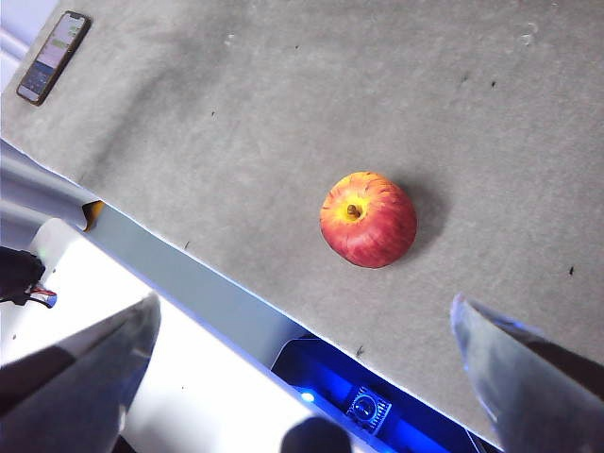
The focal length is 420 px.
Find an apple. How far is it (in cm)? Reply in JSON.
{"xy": [368, 219], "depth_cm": 30.0}
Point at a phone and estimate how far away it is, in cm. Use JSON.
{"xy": [55, 57], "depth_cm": 67.5}
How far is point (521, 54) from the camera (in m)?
0.36
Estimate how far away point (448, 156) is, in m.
0.36
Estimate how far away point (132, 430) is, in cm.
40.4
